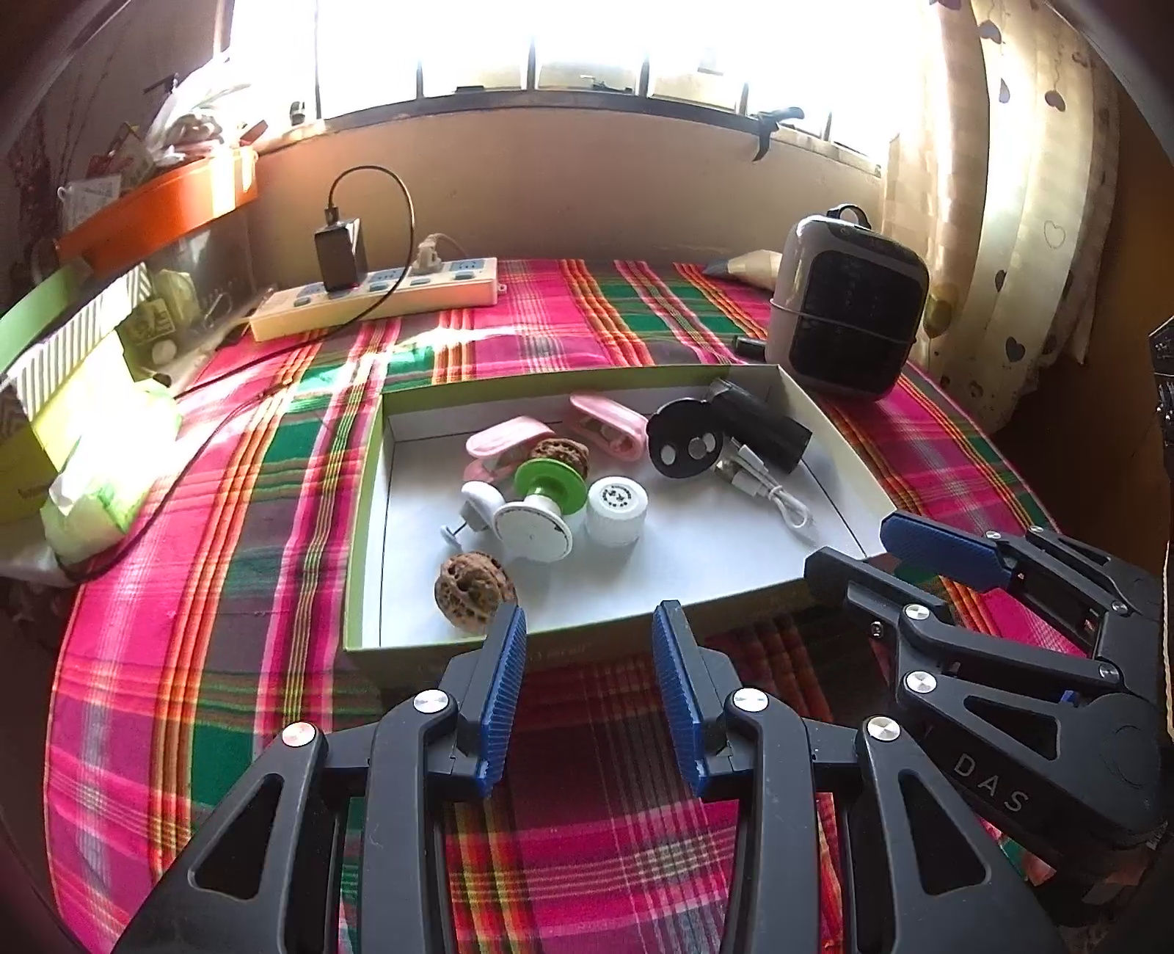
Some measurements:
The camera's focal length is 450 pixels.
Q1. Ranking the objects by how close they appear to the image's bottom edge, closest first, does the charger located at (341, 255) rank above the white cap located at (616, 503)?
A1. no

Q2. From the camera's angle, does the white cap located at (616, 503) head right if it's pushed at the grey heater located at (847, 309)?
A2. yes

Q3. If the camera pans left, will the charger located at (341, 255) drift toward the middle of the frame?
A3. yes

Q4. If a caption for this image read 'the charger located at (341, 255) is on the left, the white cap located at (616, 503) is on the right', would the caption contain an error?
A4. no

Q5. Reading the photo as a north-up map, which of the grey heater located at (847, 309) or the white cap located at (616, 503) would you reach first when walking in from its southern edge?
A5. the white cap

